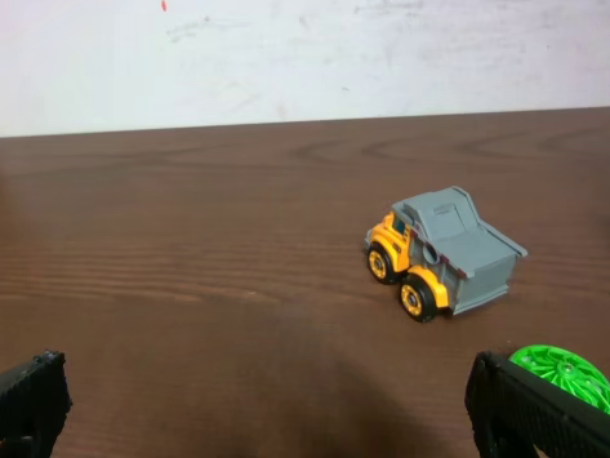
To start with the leftmost of the two items in the image, which should the arm pick up, the truck or the green disc?
(a) the green disc (b) the truck
b
If the photo is cropped starting at the upper edge, would the truck be removed before the green disc?
(a) yes (b) no
a
To make the truck bump the green disc by a sideways shove, should the shove go leftward or rightward, as the camera sees it?
(a) rightward (b) leftward
a
